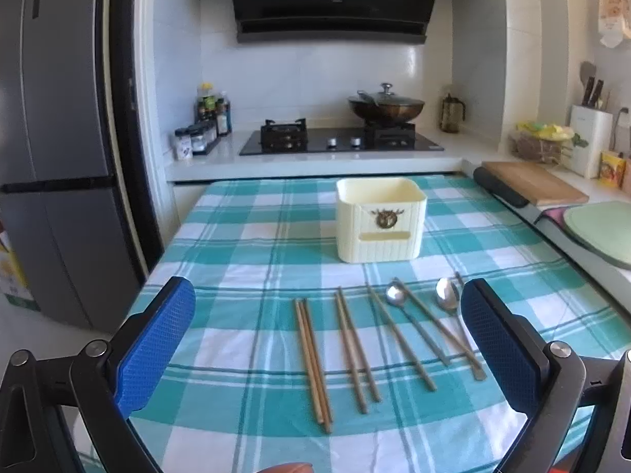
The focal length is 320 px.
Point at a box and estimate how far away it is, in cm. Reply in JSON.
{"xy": [381, 213], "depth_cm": 55.1}
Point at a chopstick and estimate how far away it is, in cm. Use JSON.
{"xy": [375, 299], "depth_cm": 48.5}
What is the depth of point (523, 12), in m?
0.944
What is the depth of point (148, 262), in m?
1.023
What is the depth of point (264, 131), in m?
1.197
